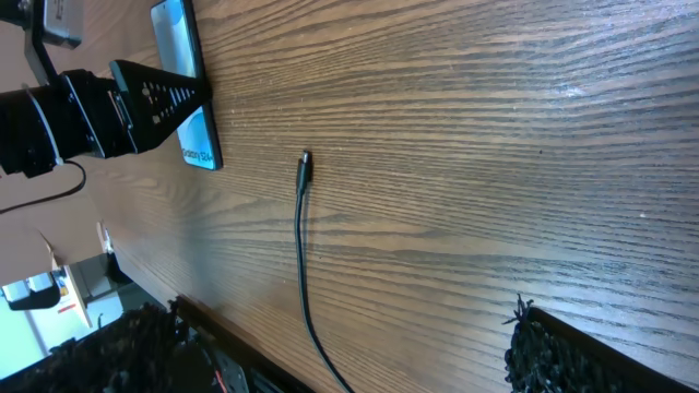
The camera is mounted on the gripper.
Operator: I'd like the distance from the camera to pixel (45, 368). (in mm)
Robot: ~59 mm
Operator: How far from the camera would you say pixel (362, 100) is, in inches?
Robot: ~8.3 in
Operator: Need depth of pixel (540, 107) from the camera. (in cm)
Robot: ~14.9 cm
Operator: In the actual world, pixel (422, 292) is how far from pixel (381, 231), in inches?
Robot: ~1.8 in
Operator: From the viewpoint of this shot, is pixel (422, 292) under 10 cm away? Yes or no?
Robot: no
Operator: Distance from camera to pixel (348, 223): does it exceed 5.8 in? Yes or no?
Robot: yes
